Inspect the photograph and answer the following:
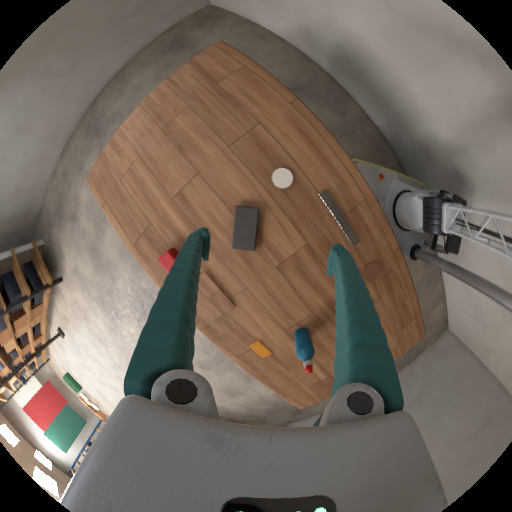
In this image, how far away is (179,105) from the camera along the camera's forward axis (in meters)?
0.460

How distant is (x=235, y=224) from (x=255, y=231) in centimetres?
6.1

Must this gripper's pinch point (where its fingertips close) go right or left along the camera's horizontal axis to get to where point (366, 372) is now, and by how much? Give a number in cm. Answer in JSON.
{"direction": "right", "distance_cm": 2.0}

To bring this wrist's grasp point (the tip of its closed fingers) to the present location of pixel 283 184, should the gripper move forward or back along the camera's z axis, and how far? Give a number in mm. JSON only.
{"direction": "forward", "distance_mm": 212}

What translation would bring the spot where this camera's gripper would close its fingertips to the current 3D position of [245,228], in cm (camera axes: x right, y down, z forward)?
(-5.2, -6.8, 24.3)

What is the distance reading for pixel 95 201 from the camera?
135.2 centimetres

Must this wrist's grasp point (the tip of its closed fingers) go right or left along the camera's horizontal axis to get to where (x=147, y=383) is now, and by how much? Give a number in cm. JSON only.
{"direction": "left", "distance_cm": 5.7}

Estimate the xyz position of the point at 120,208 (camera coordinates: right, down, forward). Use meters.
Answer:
(-0.506, -0.177, 0.571)

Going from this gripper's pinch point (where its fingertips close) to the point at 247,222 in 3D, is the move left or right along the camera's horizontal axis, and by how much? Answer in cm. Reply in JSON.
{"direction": "left", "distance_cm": 4.6}

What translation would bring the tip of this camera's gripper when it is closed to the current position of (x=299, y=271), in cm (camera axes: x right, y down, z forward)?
(11.5, 6.0, 28.6)

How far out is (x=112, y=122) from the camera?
3.696 feet

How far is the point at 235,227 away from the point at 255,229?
0.058 m

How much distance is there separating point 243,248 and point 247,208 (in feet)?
0.387

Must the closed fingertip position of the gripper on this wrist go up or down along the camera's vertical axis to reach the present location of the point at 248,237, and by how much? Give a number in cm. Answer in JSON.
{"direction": "up", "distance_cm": 4.3}

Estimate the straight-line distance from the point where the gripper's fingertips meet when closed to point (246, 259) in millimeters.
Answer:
293

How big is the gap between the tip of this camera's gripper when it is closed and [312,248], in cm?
30.3

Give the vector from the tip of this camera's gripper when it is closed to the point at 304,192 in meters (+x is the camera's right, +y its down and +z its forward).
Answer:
(0.119, -0.174, 0.219)

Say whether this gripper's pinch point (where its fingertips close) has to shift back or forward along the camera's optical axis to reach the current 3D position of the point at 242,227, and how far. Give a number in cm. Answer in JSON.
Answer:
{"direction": "forward", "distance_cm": 24.3}

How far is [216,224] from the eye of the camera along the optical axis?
0.566 metres

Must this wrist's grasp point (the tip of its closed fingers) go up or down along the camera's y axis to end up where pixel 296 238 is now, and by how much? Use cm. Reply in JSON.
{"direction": "up", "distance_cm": 4.1}
